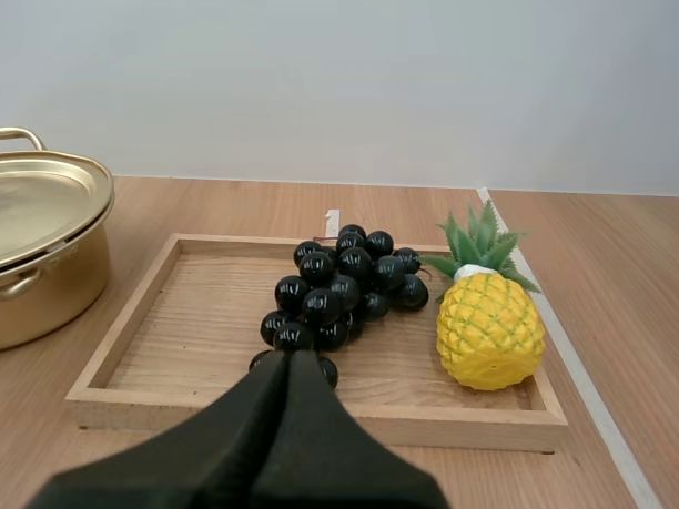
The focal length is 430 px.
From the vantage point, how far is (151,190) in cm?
45.9

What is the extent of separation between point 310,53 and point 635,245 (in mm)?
354

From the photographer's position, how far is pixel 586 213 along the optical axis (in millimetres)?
444

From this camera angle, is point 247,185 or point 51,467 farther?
point 247,185

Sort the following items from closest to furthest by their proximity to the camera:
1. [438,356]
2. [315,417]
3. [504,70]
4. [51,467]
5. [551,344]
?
[315,417]
[51,467]
[438,356]
[551,344]
[504,70]

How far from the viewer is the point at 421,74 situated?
1.350 ft

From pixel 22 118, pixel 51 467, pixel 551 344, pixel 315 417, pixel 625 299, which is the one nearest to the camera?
pixel 315 417

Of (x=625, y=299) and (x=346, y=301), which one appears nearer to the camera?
(x=346, y=301)

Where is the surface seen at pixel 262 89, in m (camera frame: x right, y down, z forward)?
(-0.076, -0.163, 0.423)

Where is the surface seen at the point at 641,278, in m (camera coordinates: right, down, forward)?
(0.254, 0.021, 0.357)

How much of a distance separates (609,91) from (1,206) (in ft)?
1.701

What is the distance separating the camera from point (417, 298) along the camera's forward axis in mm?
279

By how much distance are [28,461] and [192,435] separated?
0.218 metres

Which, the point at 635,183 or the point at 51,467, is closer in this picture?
the point at 51,467

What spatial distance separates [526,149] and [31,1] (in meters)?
0.492

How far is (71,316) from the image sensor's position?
29.3cm

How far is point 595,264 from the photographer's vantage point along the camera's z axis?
1.217 feet

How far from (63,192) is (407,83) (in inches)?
12.25

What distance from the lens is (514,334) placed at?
0.218m

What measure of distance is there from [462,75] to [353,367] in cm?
30.4

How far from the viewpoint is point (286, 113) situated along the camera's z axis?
43.8 cm

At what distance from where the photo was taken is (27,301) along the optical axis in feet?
0.845

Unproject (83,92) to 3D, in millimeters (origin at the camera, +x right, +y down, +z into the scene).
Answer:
(-257, -163, 429)
